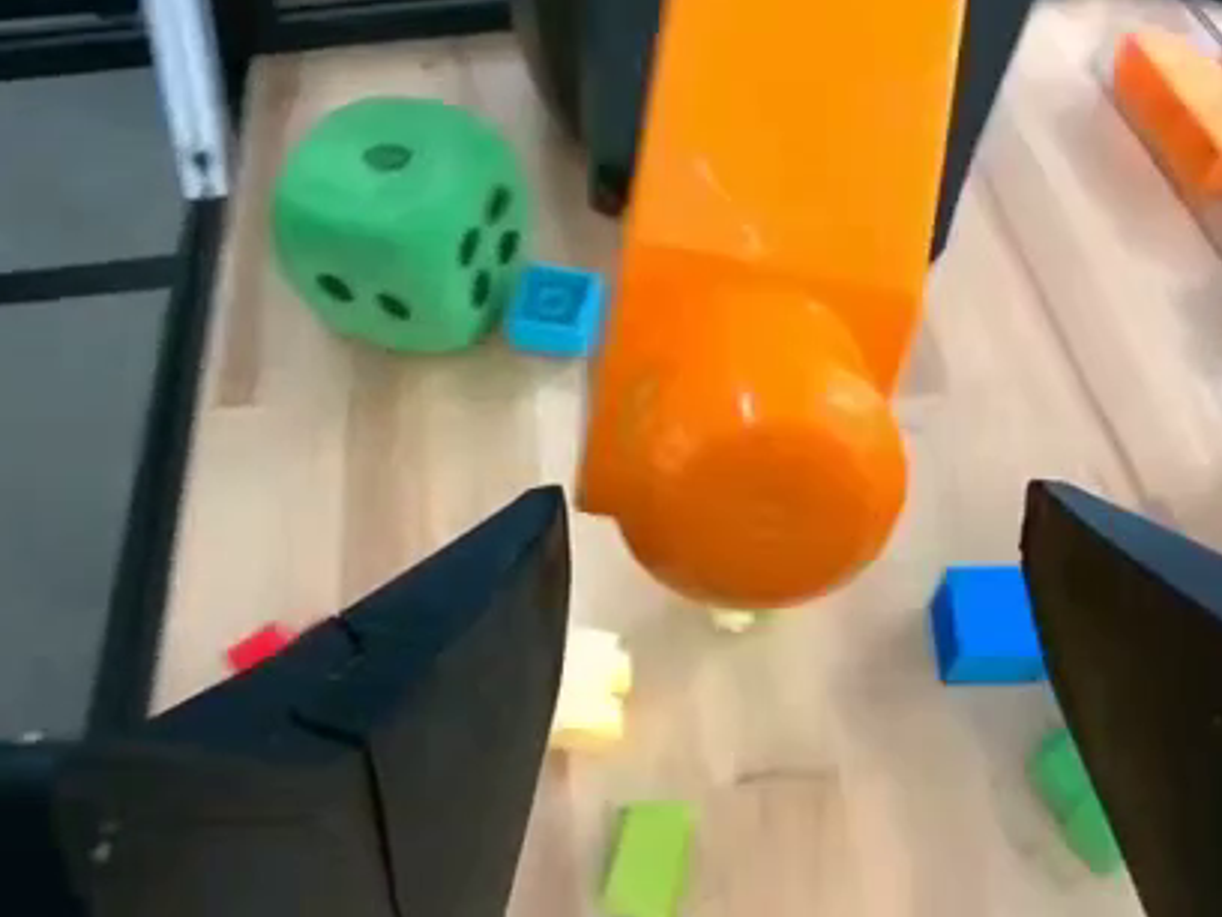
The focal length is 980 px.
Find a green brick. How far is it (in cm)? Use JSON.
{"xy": [654, 825], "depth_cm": 28.8}
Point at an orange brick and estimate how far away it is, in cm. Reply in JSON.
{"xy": [1214, 130], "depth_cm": 47.0}
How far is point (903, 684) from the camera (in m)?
0.34
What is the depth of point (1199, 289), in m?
0.45
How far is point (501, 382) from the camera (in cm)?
41.7
